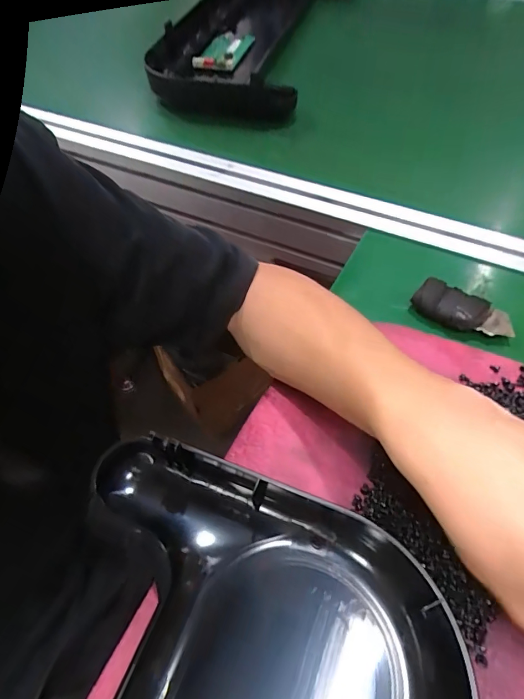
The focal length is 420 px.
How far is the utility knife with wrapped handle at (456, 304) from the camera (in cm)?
32.2
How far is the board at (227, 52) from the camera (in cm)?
65.1
